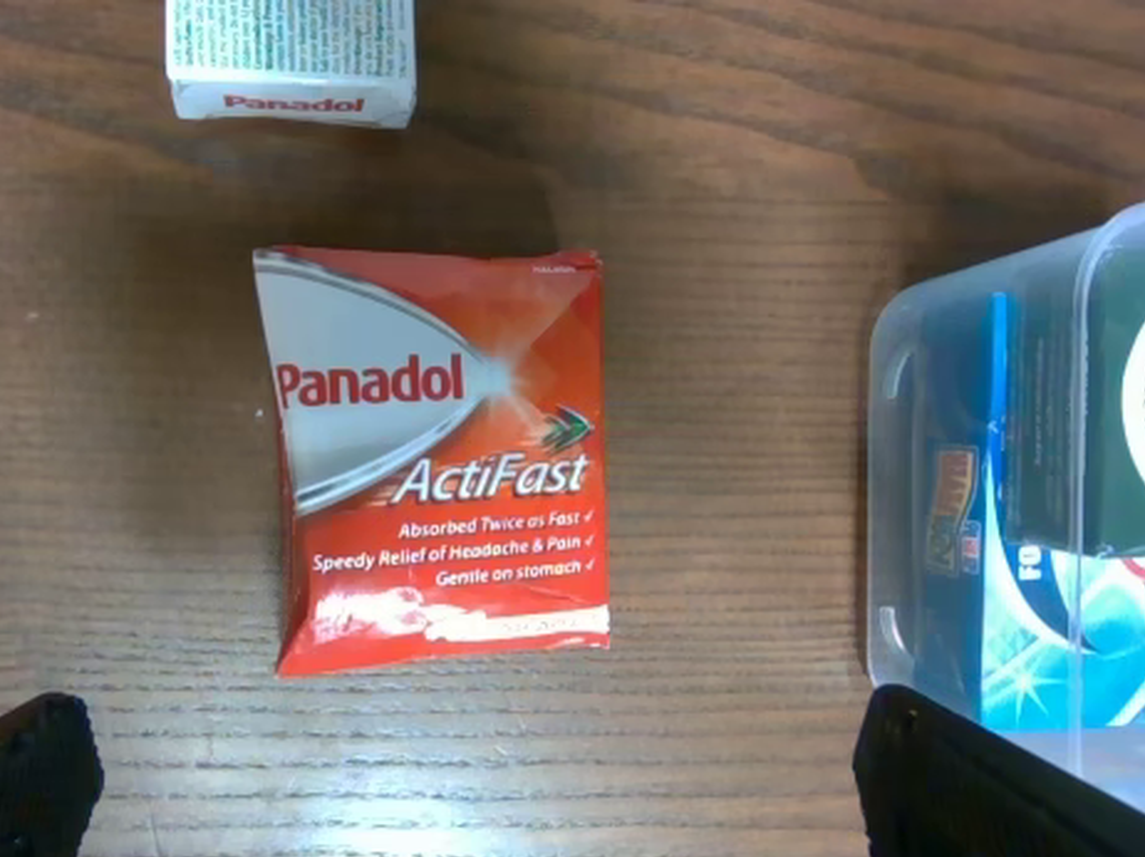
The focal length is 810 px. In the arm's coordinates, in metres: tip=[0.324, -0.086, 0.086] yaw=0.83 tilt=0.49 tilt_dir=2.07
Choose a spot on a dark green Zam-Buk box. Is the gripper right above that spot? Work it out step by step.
Dark green Zam-Buk box: at (1141, 412)
Spot straight below the gripper: (397, 625)
Error right in the image ~ 0.142 m
Error up in the image ~ 0.043 m
Image right, in the arm's axes = (cos(yaw), sin(yaw)) = (cos(0.83), sin(0.83)) = (0.675, 0.738)
Image up, in the arm's axes = (-sin(yaw), cos(yaw)) = (-0.738, 0.675)
Move = error right * image right + error up * image up = 0.142 * (0.675, 0.738) + 0.043 * (-0.738, 0.675) = (0.064, 0.134) m
Target = tip + move = (0.324, -0.086) + (0.064, 0.134) = (0.388, 0.048) m
Length of the move = sqrt(0.064**2 + 0.134**2) = 0.148 m
Lined up (within 0.02 m)? 0.148 >= 0.02, so no
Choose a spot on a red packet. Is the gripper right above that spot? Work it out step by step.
Red packet: at (432, 348)
Spot straight below the gripper: (397, 625)
Error right in the image ~ 0.006 m
Error up in the image ~ 0.053 m
Image right, in the arm's axes = (cos(yaw), sin(yaw)) = (cos(0.83), sin(0.83)) = (0.675, 0.738)
Image up, in the arm's axes = (-sin(yaw), cos(yaw)) = (-0.738, 0.675)
Move = error right * image right + error up * image up = 0.006 * (0.675, 0.738) + 0.053 * (-0.738, 0.675) = (-0.035, 0.040) m
Target = tip + move = (0.324, -0.086) + (-0.035, 0.040) = (0.289, -0.046) m
Length of the move = sqrt((-0.035)**2 + 0.040**2) = 0.053 m
Lined up (within 0.02 m)? 0.053 >= 0.02, so no
